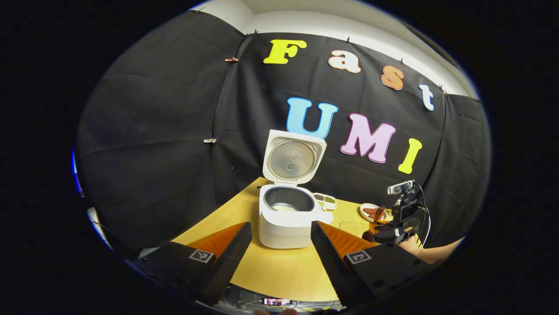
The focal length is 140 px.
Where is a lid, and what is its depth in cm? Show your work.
Location: (294, 154)
Edges: (265, 153), (318, 165)
Size in pixels = √((318 − 265)² + (165 − 153)²) = 54 px
Physical size ≈ 23.7 cm
Distance = focal length × physical size ÷ size in pixels = 140 × 23.7 ÷ 54 = 61.4 cm
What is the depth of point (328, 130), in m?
0.843
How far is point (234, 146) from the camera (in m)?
0.971
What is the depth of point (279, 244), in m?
0.379
